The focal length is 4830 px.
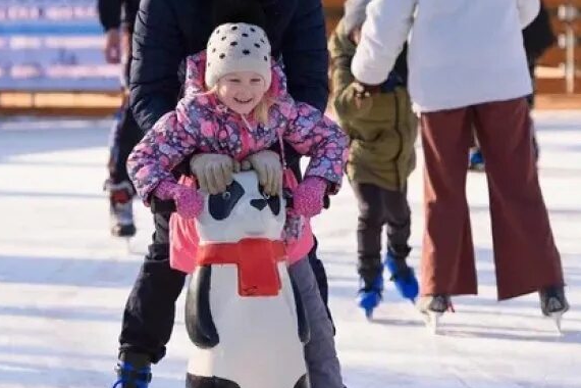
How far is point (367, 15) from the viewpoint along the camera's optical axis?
51.7 ft

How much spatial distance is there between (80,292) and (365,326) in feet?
7.04

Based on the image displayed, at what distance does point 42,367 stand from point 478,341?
1.57 meters

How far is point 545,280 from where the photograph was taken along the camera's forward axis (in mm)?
15963

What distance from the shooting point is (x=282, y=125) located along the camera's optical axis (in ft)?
38.8

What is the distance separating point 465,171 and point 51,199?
8.73m

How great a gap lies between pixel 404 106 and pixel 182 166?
5.09m

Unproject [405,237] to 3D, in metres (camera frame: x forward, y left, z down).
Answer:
(17.28, -0.41, 0.15)

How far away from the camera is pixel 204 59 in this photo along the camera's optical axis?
12.1 metres

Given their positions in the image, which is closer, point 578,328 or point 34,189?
point 578,328

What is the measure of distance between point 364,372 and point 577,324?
1.95 meters

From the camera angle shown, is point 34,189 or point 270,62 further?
point 34,189

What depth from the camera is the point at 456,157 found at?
16.0 meters

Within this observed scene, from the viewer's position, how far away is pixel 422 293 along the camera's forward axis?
1636cm

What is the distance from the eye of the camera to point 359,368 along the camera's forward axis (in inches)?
593

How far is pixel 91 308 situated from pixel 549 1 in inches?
758

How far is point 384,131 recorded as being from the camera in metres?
16.8

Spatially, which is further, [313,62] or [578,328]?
[578,328]

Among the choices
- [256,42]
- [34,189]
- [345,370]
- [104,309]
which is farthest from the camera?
[34,189]

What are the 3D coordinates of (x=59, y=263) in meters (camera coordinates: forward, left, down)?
(20.09, 0.96, 0.29)

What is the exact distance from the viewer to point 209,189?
37.8 feet

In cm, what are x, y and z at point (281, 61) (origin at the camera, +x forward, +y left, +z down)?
(1232, 2, -34)

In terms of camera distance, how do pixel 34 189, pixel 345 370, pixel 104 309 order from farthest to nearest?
pixel 34 189 > pixel 104 309 > pixel 345 370
